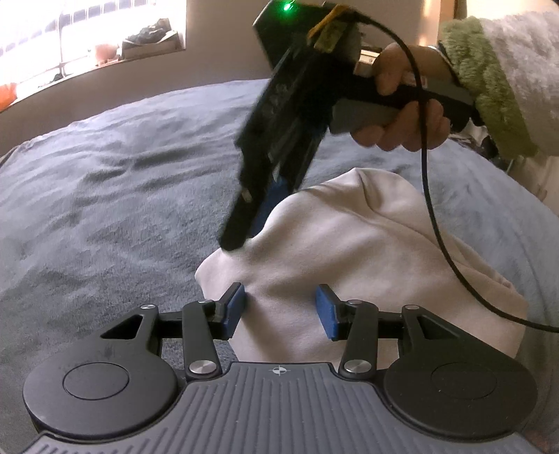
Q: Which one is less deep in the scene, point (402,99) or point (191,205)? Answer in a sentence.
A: Of the two, point (402,99) and point (191,205), the one nearest the camera is point (402,99).
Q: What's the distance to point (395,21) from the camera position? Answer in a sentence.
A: The range from the camera to point (395,21) is 120.9 cm.
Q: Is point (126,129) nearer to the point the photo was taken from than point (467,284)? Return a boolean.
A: false
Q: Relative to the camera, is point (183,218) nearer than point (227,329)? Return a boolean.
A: false
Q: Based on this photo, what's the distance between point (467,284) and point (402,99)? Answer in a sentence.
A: The Euclidean distance from point (467,284) to point (402,99) measures 14.6 cm.
